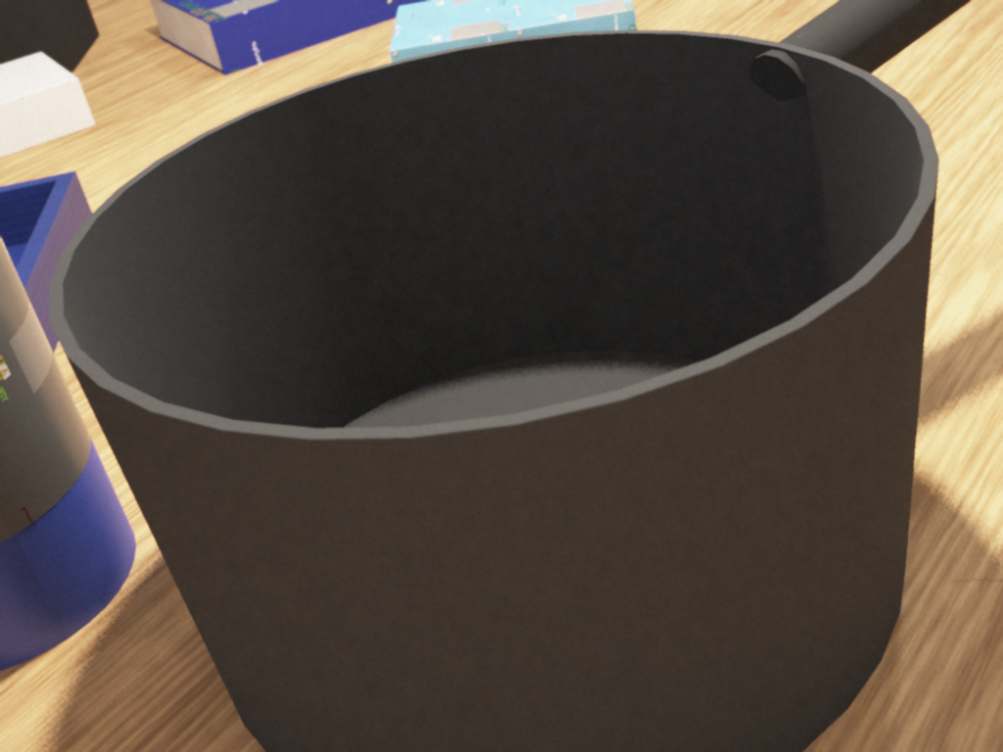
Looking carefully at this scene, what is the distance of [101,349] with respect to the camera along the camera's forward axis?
10.61 inches

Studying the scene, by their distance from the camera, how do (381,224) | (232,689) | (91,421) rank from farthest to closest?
(91,421), (381,224), (232,689)

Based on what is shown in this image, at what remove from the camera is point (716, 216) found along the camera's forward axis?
35.0 cm

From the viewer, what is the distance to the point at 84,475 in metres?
0.327

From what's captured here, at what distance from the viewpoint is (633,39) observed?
334 millimetres

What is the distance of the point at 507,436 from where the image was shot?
7.21 inches

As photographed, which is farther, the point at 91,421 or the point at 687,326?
the point at 91,421

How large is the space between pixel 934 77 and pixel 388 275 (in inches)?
13.11

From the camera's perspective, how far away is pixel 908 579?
29.5cm

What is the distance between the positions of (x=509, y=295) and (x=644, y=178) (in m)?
0.064

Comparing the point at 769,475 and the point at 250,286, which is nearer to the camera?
the point at 769,475

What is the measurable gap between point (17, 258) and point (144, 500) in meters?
0.365

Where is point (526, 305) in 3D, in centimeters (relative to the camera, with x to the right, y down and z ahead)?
(0.9, -2.4, 39.3)

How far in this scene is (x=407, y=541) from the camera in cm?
19.8

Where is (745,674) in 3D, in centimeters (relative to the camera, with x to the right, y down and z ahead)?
(4.9, 6.0, 23.1)

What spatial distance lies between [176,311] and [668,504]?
0.172 meters

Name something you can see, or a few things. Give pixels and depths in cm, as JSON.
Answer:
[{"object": "pot", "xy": [512, 295], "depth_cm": 39.1}]

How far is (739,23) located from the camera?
2.220ft
